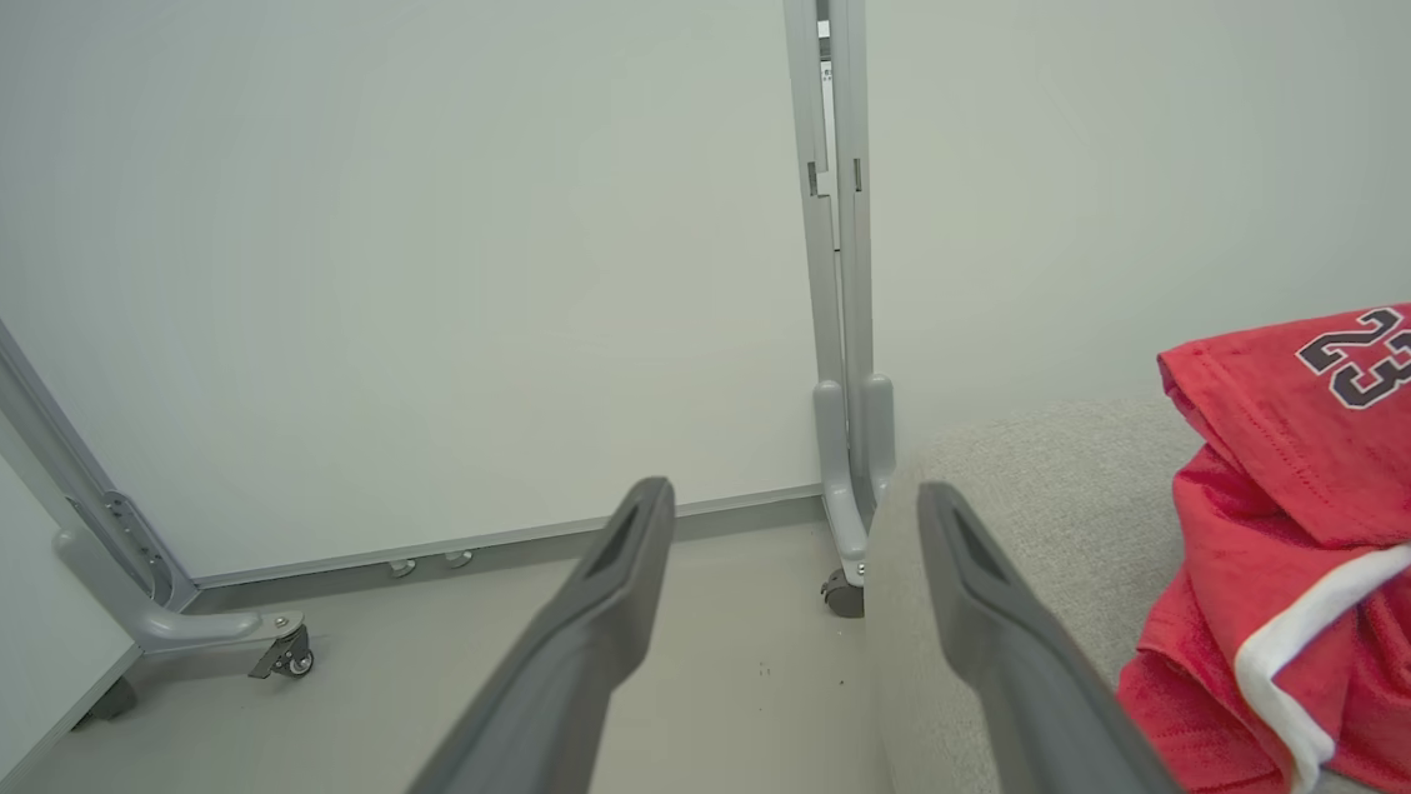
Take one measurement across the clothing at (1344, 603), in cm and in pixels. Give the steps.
True size ~ 16.5 cm
Edge pixels: (1344, 313), (1344, 775)
Size in the image = 775 - 313 = 462 px
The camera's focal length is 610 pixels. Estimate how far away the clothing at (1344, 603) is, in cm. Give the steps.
Depth = focal length * true size / size in the image = 610 * 16.5 / 462 = 21.8 cm
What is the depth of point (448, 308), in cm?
71.5
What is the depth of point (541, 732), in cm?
6.3
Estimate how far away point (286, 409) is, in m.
0.755
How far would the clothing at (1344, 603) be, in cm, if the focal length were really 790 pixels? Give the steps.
Depth = focal length * true size / size in the image = 790 * 16.5 / 462 = 28.2 cm
